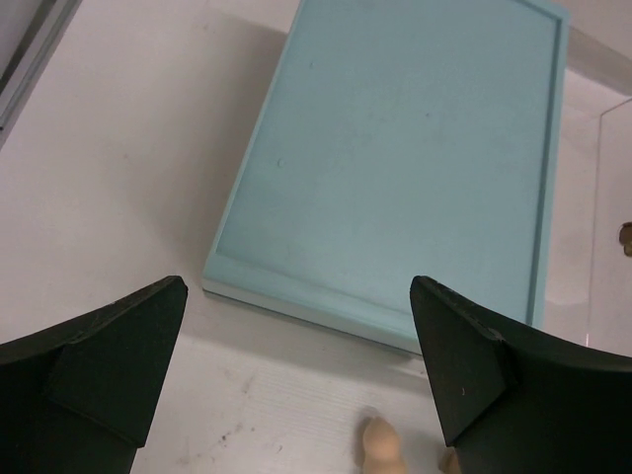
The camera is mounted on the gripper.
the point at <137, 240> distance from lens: 36.7 centimetres
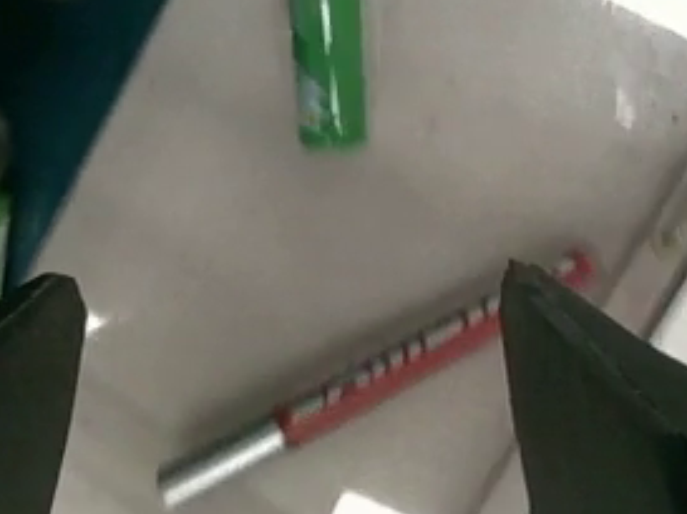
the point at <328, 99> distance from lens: 25.8 centimetres
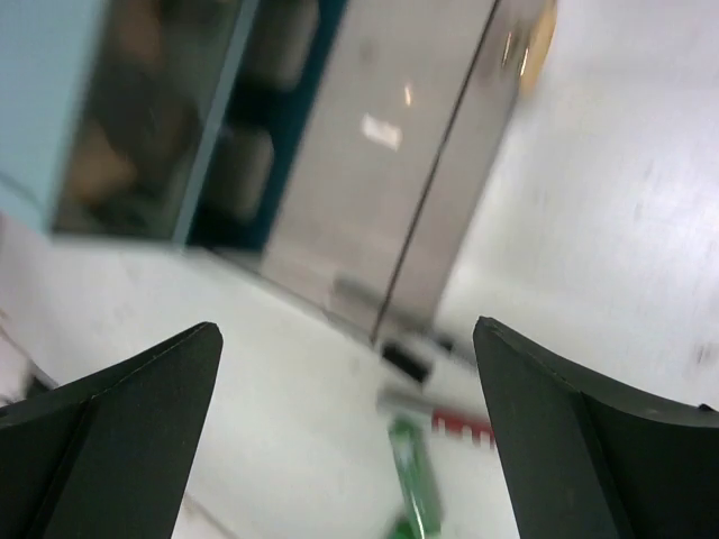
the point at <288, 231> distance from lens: 33.6 centimetres
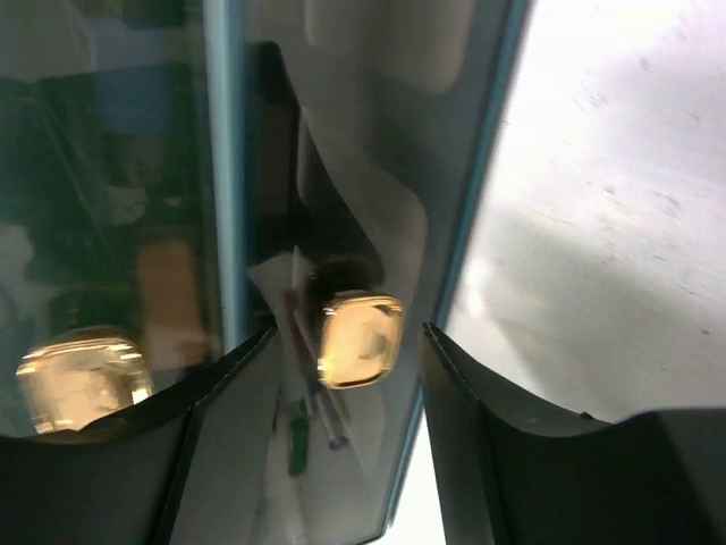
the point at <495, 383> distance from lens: 9.2 centimetres
